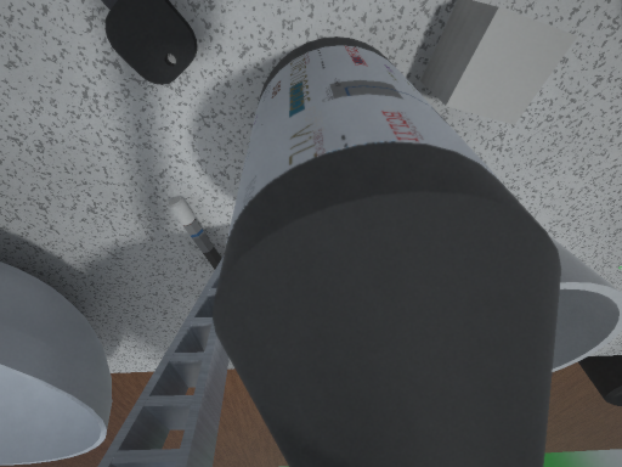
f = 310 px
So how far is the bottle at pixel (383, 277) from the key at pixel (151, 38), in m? Estimated: 0.119 m.
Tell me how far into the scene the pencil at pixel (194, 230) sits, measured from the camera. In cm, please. Depth: 16.0 cm.
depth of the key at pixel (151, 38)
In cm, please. Around 10.6 cm.
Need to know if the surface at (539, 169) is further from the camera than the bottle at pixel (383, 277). yes
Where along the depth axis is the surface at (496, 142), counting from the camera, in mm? Estimated at 143 mm.
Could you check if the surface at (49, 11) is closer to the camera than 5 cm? no
